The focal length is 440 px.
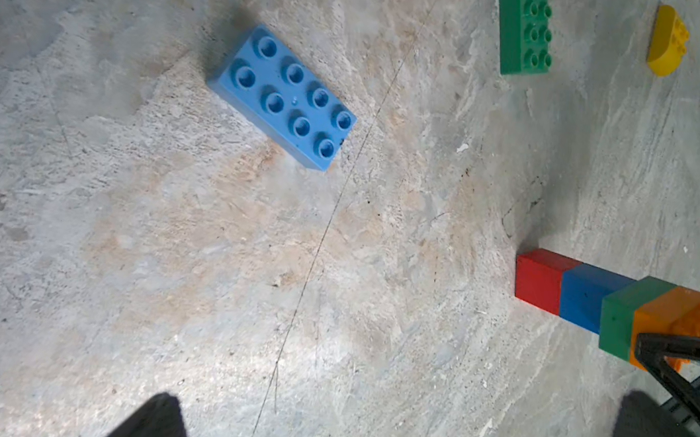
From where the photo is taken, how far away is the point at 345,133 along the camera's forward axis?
223 millimetres

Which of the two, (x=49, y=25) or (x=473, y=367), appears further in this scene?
(x=473, y=367)

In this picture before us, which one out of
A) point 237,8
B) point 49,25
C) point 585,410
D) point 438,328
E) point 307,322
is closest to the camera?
point 49,25

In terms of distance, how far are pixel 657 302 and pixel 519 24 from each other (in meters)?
0.191

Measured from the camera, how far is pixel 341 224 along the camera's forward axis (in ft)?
0.832

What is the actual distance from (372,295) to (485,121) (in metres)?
0.139

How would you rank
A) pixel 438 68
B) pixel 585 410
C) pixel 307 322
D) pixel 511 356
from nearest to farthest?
pixel 307 322 < pixel 438 68 < pixel 511 356 < pixel 585 410

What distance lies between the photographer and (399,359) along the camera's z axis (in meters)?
0.294

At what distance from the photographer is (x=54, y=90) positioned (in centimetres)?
17.7

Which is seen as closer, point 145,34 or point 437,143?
point 145,34

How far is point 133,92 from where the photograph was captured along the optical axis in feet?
0.623

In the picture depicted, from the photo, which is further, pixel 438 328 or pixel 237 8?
pixel 438 328

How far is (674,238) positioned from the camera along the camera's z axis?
0.507 m

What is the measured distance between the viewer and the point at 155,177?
20.0cm

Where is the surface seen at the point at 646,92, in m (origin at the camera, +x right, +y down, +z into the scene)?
(0.312, -0.124, 0.426)

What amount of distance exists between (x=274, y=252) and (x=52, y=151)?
0.331ft

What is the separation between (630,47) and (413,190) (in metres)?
0.302

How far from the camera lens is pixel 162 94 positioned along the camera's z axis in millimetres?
195

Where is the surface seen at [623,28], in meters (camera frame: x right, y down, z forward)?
(0.265, -0.172, 0.386)

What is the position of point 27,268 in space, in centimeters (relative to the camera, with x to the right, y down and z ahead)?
(-11.9, 1.5, 18.4)

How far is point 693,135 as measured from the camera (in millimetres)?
505

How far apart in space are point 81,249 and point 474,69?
0.239m

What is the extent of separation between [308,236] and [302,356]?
0.199 feet
